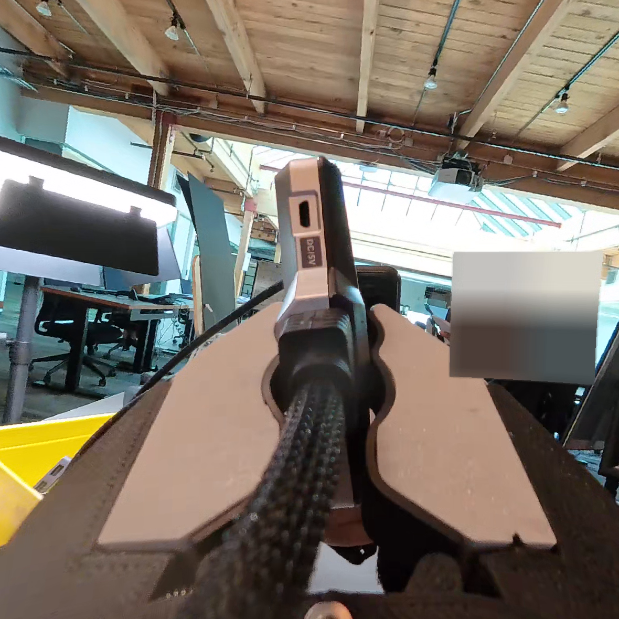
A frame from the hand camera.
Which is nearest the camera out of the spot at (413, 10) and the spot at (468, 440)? spot at (468, 440)
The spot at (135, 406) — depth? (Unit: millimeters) 87
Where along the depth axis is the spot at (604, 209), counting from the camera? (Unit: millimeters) 4855
